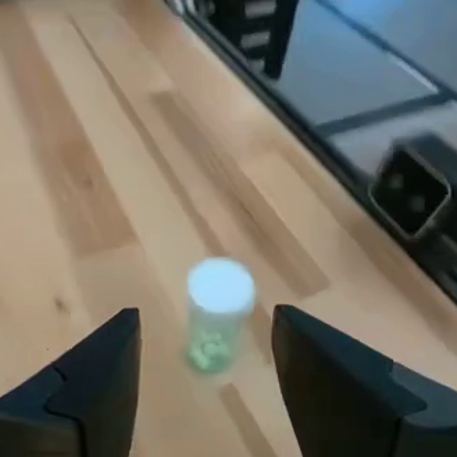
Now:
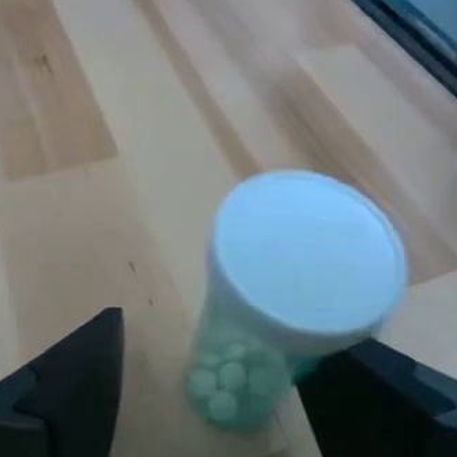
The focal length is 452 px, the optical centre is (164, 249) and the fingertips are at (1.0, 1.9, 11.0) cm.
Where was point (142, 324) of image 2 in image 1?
[157, 328]
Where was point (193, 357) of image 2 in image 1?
[187, 343]
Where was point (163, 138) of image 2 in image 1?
[162, 227]
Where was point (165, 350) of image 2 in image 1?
[172, 341]
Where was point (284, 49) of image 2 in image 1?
[234, 162]
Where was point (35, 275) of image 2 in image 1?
[102, 309]
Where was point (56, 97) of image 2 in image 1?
[99, 207]
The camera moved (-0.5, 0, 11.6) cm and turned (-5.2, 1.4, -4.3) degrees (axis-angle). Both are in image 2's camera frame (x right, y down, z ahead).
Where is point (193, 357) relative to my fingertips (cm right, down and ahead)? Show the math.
Match in image 1: (187, 343)
Lens distortion: small
With the camera's turn undone = (187, 343) rotated by (5.2, -1.4, 4.3) degrees = (170, 302)
Shift in y = 302 − 357 = -55 px
Pixels from centre = 302 − 249 = 53 px
Depth = (focal length × move down − pixels from centre × move ahead) ÷ shift = (452 × 0 − 53 × 11.6) ÷ (-55) = (0 − 614.8) ÷ (-55) = -614.8 ÷ (-55) = 11.2 cm
Right of the camera = (x − centre x) × depth ÷ focal length = (193 − 164) × 11.2 ÷ 452 = 0.7 cm
Down from the camera = (y − centre y) × depth ÷ focal length = (357 − 249) × 11.2 ÷ 452 = 2.7 cm
Offset = (right, down, depth) − fingertips = (0.7, 2.7, 11.2) − (1.0, 1.9, 11.0) = (-0.3, 0.8, 0.2) cm
Between the fingers? yes
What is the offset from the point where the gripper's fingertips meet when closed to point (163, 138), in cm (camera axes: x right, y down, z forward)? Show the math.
Match in image 1: (162, 227)
Lens distortion: small
With the camera's turn undone = (162, 227) rotated by (5.2, -1.4, 4.3) degrees = (154, 185)
Shift in y = 185 − 138 = 47 px
Pixels from centre = 185 − 249 = -64 px
Depth = (focal length × move down − pixels from centre × move ahead) ÷ shift = (452 × 0 − (-64) × 11.6) ÷ 47 = (0 − (-742.4)) ÷ 47 = 742.4 ÷ 47 = 15.8 cm
Right of the camera = (x − centre x) × depth ÷ focal length = (163 − 164) × 15.8 ÷ 452 = 0.0 cm
Down from the camera = (y − centre y) × depth ÷ focal length = (138 − 249) × 15.8 ÷ 452 = -3.9 cm
Offset = (right, down, depth) − fingertips = (0.0, -3.9, 15.8) − (1.0, 1.9, 11.0) = (-1.0, -5.8, 4.8) cm
Between the fingers? no
